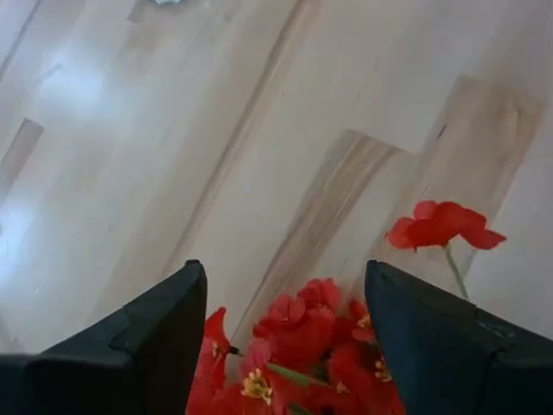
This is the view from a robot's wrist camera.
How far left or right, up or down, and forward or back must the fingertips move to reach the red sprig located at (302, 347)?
0.011 m to the right, 0.055 m down, 0.035 m forward.

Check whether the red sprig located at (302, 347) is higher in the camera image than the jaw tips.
No.

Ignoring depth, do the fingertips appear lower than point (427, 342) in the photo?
No.

